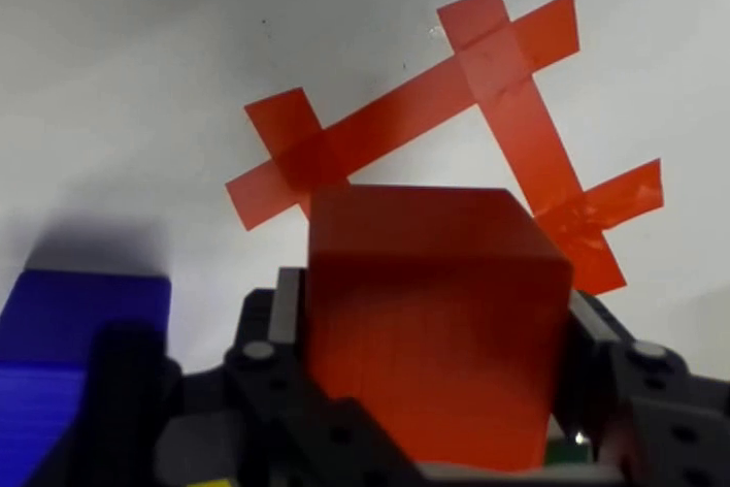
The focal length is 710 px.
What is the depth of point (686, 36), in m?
0.216
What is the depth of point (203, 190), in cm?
22.8
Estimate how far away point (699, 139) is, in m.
0.233
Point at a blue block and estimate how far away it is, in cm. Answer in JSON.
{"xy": [60, 307], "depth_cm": 21.9}
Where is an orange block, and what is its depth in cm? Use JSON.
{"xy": [439, 271], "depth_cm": 13.5}
